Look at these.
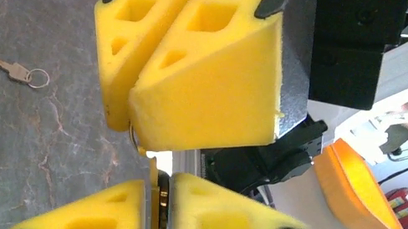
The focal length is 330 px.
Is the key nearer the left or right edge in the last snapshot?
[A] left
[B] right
A
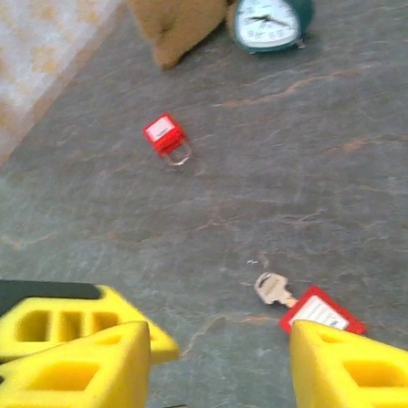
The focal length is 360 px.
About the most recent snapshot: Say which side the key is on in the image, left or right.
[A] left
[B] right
B
